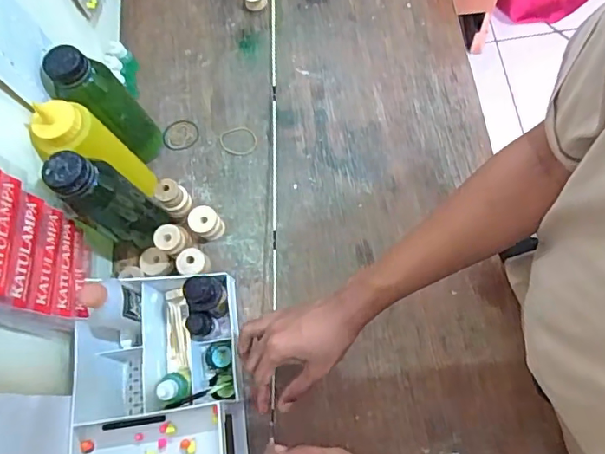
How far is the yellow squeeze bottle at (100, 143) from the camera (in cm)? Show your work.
Edge pixels: (27, 131), (157, 177)
Actual size ~ 15.3 cm
Size in pixels = sqrt((157 - 27)**2 + (177 - 131)**2) = 138 px
Focal length ~ 510 px
Depth = focal length * actual size / size in pixels = 510 * 15.3 / 138 = 56.5 cm
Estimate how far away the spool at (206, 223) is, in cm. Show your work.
Edge pixels: (186, 224), (225, 224)
Actual size ~ 4.7 cm
Size in pixels = 225 - 186 = 39 px
Depth = focal length * actual size / size in pixels = 510 * 4.7 / 39 = 61.5 cm
